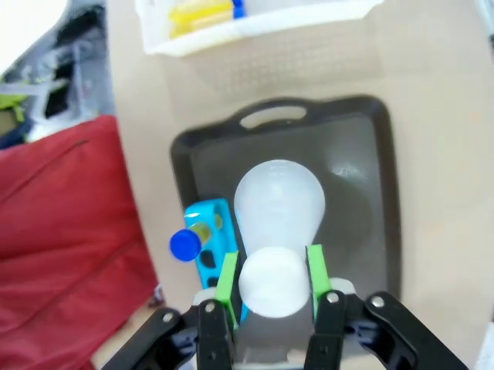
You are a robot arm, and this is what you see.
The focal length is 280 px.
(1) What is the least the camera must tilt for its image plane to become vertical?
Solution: 74°.
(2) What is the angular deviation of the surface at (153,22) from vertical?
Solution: 11°.
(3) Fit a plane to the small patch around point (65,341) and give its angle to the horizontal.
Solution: 76°.
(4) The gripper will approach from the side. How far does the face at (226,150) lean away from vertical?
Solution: 89°.
